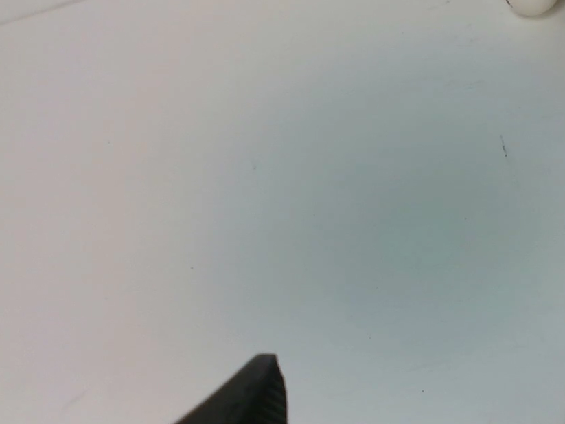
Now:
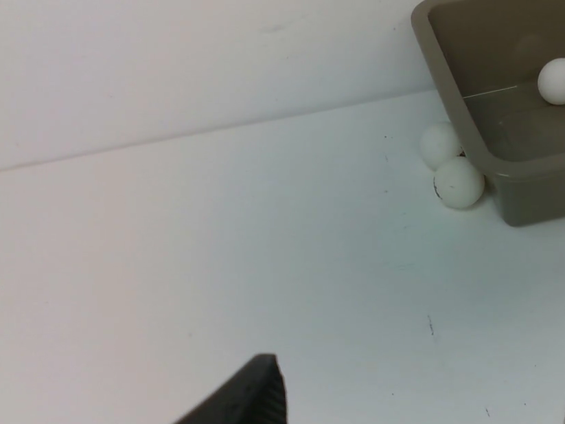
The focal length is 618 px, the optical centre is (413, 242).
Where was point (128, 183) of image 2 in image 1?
[174, 18]
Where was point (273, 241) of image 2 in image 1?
[330, 69]
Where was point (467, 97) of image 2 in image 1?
out of view
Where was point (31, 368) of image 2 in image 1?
[106, 209]
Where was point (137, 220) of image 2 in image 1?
[188, 56]
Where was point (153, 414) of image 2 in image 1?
[228, 248]
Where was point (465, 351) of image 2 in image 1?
[544, 172]
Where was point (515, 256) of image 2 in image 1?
out of view
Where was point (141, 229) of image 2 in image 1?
[192, 65]
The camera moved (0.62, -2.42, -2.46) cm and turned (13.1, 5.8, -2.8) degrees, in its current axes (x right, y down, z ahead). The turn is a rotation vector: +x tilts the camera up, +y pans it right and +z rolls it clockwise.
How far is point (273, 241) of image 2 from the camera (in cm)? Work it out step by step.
Match in image 1: (330, 69)
Lens distortion: small
With the camera's turn undone = (330, 69) rotated by (-13.1, -5.8, 2.8) degrees = (274, 208)
Disparity in y = 208 - 241 = -33 px
Pixels from centre = 208 - 242 = -34 px
Depth = (focal length * move down - pixels from centre * move ahead) / disparity = (618 * (-2.42) - (-34) * (-2.46)) / (-33) = (-1495.56 - 83.64) / (-33) = -1579.2 / (-33) = 47.9 cm
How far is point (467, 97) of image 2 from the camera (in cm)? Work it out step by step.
Match in image 1: out of view, so can't triangulate
Depth ≈ 57.3 cm
